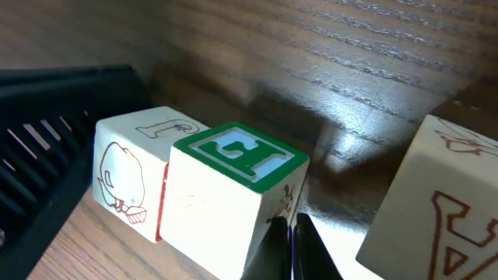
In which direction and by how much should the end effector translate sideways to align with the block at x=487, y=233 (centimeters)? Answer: right: 3.5 centimeters
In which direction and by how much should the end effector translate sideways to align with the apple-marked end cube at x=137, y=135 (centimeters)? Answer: left: 4.7 centimeters
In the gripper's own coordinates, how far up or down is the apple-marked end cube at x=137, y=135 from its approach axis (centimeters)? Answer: up: 2.4 centimeters
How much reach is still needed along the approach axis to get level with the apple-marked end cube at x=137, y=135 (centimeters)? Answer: ~2.1 centimeters
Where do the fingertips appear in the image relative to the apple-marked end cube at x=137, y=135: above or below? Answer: below
